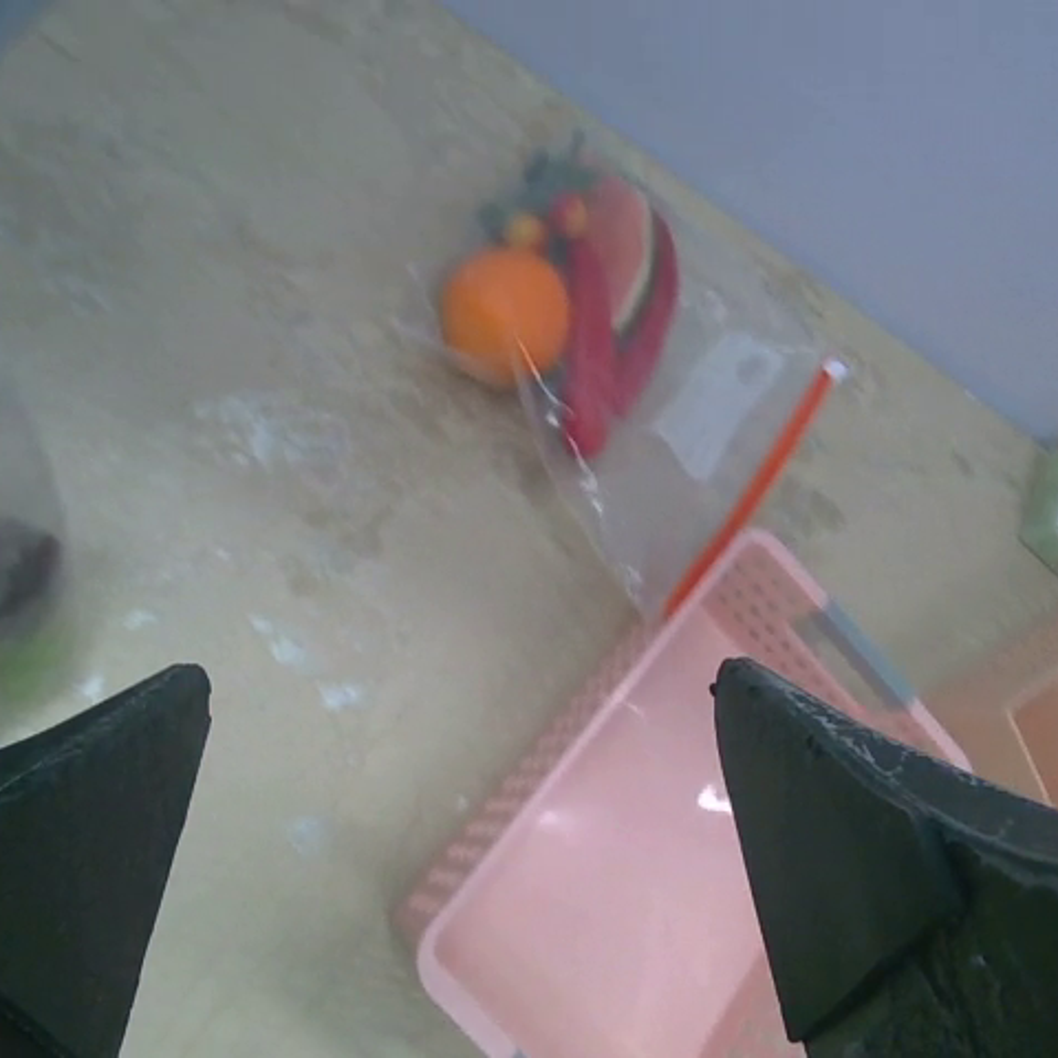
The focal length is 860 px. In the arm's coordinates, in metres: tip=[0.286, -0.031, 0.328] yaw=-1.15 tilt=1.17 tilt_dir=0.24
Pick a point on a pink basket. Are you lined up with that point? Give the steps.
Pink basket: pixel (580, 926)
Going straight down, the gripper lands at: (237, 762)
Gap right in the picture: about 0.190 m
Gap up in the picture: about -0.085 m
Picture right, in the arm's axes = (cos(yaw), sin(yaw)) = (cos(-1.15), sin(-1.15)) = (0.408, -0.913)
Picture up, in the arm's axes = (-sin(yaw), cos(yaw)) = (0.913, 0.408)
Move = gap right * picture right + gap up * picture up = 0.190 * (0.408, -0.913) + (-0.085) * (0.913, 0.408) = (0.000, -0.208) m
Goal = tip + move = (0.286, -0.031) + (0.000, -0.208) = (0.286, -0.239) m
Length of the move = sqrt(0.000^2 + (-0.208)^2) = 0.208 m
Lined up (within 0.02 m)? 0.208 >= 0.02, so no
